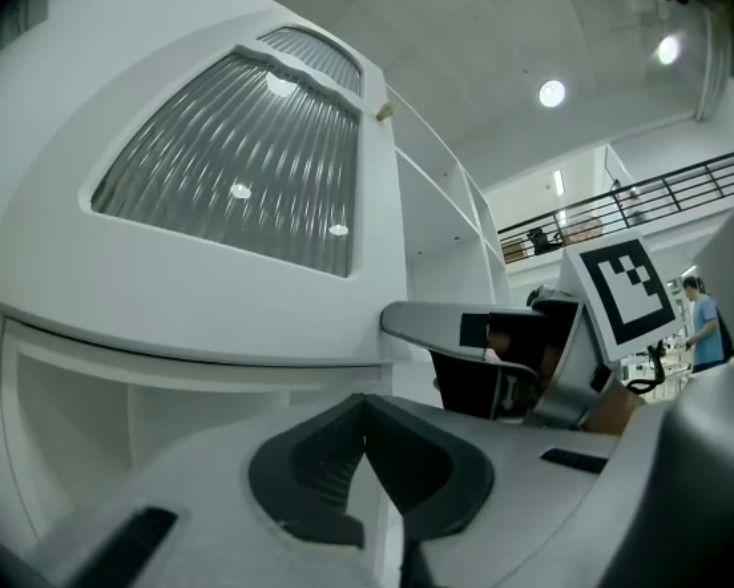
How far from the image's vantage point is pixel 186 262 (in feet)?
0.314

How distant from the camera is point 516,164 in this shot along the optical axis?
10.959ft

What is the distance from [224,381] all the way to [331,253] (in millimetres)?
115

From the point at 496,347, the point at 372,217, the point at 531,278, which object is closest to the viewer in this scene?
the point at 496,347

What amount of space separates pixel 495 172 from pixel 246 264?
5.250 m

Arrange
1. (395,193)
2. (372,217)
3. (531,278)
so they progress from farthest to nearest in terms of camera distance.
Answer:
1. (531,278)
2. (395,193)
3. (372,217)

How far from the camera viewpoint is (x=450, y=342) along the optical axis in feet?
0.356

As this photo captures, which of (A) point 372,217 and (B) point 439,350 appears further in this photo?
(A) point 372,217

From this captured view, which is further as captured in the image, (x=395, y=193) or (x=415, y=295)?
(x=415, y=295)

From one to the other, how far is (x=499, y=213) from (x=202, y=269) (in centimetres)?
550.7

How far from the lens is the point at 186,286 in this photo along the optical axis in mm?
95

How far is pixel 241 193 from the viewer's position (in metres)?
0.114

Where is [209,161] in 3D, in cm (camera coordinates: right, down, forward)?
(-10.6, -9.1, 10.1)

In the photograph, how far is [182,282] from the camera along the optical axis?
0.094 meters

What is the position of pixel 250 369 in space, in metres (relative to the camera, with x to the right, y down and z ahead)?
(-0.072, 0.047, 0.110)

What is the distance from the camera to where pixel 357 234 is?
164 mm

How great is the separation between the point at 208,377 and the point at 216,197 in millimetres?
113

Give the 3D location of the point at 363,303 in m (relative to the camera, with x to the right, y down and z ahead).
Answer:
(-0.002, 0.007, 0.145)

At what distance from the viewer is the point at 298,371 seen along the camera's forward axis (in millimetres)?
123

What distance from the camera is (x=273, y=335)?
112mm

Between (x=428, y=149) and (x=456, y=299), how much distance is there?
49.1 centimetres

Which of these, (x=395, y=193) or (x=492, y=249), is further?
(x=492, y=249)

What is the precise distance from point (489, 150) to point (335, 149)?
5.183m
